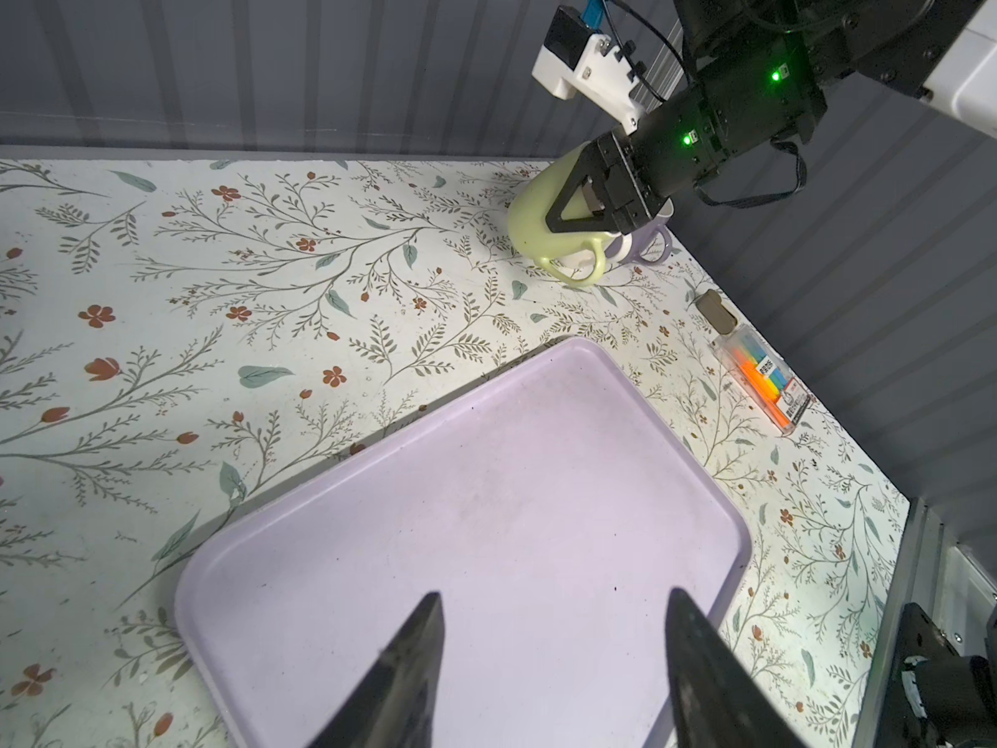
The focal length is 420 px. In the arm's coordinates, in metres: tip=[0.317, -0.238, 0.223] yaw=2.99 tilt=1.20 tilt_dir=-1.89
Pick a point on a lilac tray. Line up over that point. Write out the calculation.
Lilac tray: at (473, 485)
Where the gripper would land: (401, 702)
Offset right in the picture ≈ 0.025 m
Offset up in the picture ≈ 0.127 m
Picture right, in the arm's axes = (cos(yaw), sin(yaw)) = (cos(2.99), sin(2.99)) = (-0.989, 0.151)
Picture up, in the arm's axes = (-sin(yaw), cos(yaw)) = (-0.151, -0.989)
Move = offset right × picture right + offset up × picture up = 0.025 × (-0.989, 0.151) + 0.127 × (-0.151, -0.989) = (-0.044, -0.122) m
Goal = tip + move = (0.317, -0.238) + (-0.044, -0.122) = (0.273, -0.360) m
Length of the move = √((-0.044)² + (-0.122)²) = 0.130 m
Lined up before the move (within 0.02 m)? 0.130 ≥ 0.02, so no
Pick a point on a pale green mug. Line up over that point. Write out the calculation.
Pale green mug: at (541, 217)
Where the gripper would land: (401, 702)
Offset right in the picture ≈ 0.037 m
Offset up in the picture ≈ 0.335 m
Picture right, in the arm's axes = (cos(yaw), sin(yaw)) = (cos(2.99), sin(2.99)) = (-0.989, 0.151)
Picture up, in the arm's axes = (-sin(yaw), cos(yaw)) = (-0.151, -0.989)
Move = offset right × picture right + offset up × picture up = 0.037 × (-0.989, 0.151) + 0.335 × (-0.151, -0.989) = (-0.087, -0.326) m
Goal = tip + move = (0.317, -0.238) + (-0.087, -0.326) = (0.230, -0.564) m
Length of the move = √((-0.087)² + (-0.326)²) = 0.337 m
Lined up before the move (within 0.02 m)? 0.337 ≥ 0.02, so no
